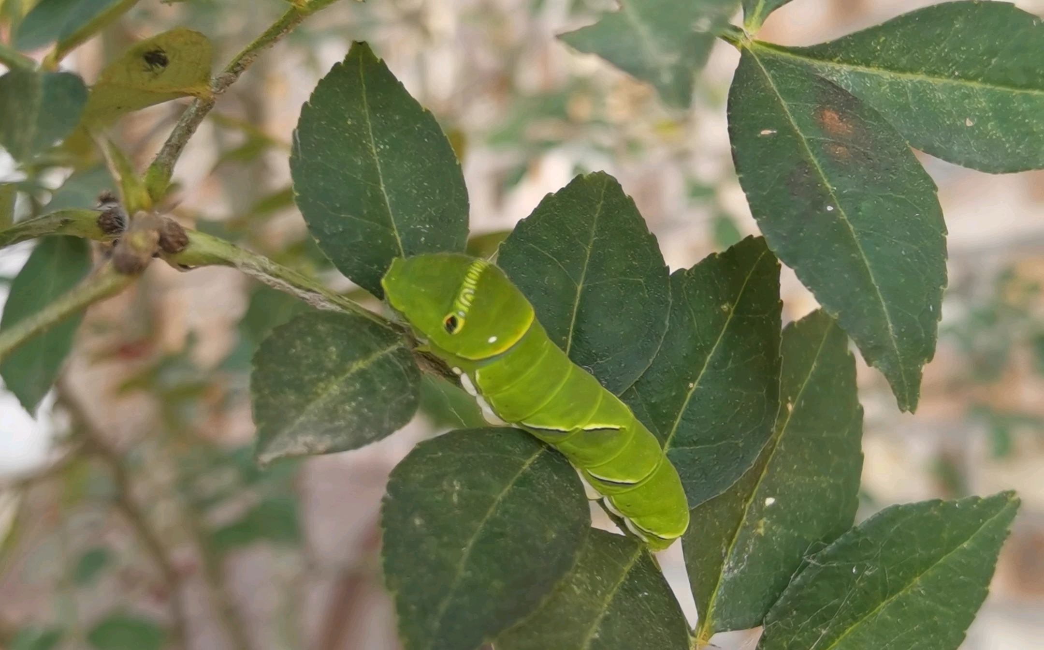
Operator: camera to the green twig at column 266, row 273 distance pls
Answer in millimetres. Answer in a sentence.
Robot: I'd say 117 mm.
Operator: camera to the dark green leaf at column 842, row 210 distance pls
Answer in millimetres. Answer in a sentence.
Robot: I'd say 117 mm.
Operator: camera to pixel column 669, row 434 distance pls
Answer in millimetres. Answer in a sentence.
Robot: I'd say 137 mm.
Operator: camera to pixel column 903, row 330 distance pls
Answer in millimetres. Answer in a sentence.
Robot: I'd say 116 mm.
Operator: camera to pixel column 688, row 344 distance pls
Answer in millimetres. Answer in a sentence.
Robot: I'd say 133 mm.
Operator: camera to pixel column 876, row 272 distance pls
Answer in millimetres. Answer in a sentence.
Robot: I'd say 116 mm.
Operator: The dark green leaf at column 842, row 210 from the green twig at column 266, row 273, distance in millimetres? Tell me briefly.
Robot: Around 61 mm, point to point.
